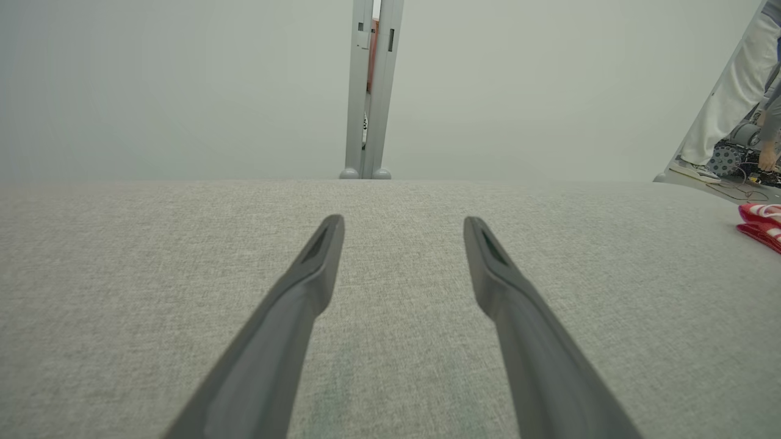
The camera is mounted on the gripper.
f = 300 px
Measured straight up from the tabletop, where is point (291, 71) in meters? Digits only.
0.053
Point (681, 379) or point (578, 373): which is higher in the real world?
point (578, 373)
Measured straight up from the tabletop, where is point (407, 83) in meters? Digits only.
0.051
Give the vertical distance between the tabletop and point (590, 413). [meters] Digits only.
0.073
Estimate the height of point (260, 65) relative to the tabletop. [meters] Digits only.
0.059
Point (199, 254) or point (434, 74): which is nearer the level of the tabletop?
point (199, 254)
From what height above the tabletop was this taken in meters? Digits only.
0.124
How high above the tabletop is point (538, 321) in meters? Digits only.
0.074
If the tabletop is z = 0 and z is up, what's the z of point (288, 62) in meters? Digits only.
0.067
